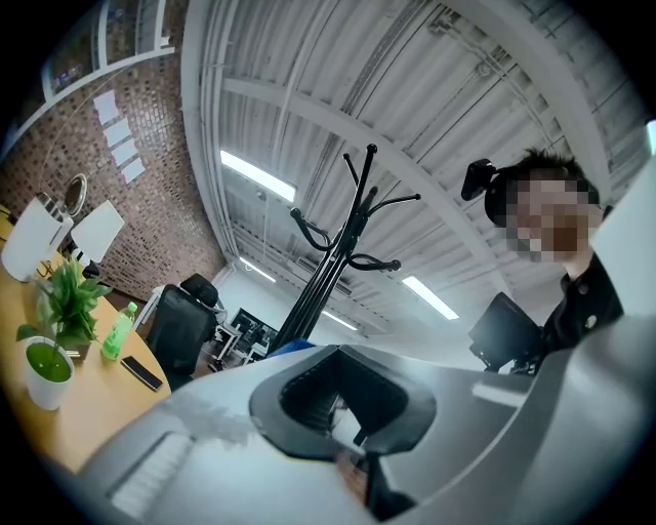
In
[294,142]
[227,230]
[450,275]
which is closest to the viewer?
[294,142]

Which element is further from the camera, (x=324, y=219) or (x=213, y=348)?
(x=213, y=348)

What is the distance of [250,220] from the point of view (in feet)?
11.13

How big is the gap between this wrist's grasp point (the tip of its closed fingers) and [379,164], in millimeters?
1896

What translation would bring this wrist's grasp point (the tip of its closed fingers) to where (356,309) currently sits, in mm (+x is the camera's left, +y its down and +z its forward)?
(-618, 1149, 4314)

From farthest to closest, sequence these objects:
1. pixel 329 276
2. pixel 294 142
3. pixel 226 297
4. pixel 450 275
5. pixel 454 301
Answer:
1. pixel 226 297
2. pixel 454 301
3. pixel 450 275
4. pixel 294 142
5. pixel 329 276

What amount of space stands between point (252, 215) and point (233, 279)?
272.1 cm

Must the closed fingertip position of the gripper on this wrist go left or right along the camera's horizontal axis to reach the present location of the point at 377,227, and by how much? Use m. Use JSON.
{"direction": "right", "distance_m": 0.619}

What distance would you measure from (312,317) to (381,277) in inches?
109.19

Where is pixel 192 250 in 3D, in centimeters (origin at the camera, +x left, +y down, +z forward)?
(345.0, -42.7, 293.8)

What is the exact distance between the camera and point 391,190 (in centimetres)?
166.9

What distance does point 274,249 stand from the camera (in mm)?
3554

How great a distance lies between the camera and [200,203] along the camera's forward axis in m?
2.47

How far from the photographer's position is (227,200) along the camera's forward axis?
3112 mm

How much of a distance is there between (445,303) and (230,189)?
13.191 feet

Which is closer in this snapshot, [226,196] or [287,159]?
[287,159]

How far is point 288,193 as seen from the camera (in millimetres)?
1539

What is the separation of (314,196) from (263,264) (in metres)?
3.29

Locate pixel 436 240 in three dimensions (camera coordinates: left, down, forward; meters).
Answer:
(-1.401, -0.387, 1.899)

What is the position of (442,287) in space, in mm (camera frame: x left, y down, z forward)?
(-2004, 361, 2535)

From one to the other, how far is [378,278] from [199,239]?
422.8 centimetres

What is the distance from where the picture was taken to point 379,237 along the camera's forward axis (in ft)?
7.56

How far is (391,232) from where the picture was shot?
2.14 meters

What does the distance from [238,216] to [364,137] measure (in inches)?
141.55

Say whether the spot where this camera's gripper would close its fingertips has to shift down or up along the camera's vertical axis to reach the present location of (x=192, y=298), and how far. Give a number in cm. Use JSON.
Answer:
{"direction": "down", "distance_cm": 19.7}

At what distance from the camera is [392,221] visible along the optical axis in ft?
6.57

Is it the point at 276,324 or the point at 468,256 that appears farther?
the point at 276,324
